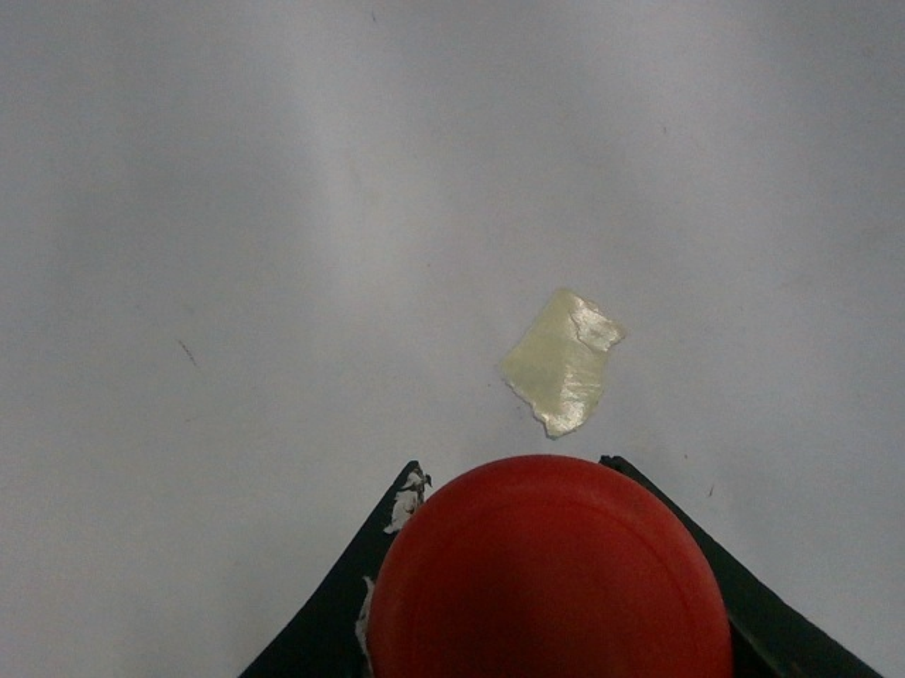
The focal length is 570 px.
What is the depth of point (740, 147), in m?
0.16
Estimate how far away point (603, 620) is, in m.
0.06
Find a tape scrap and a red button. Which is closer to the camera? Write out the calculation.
Tape scrap: pixel (563, 360), depth ≈ 14.6 cm
Red button: pixel (552, 574), depth ≈ 6.3 cm
Compare the depths: 6.3 < 14.6
Closer: red button
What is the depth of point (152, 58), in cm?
17.6
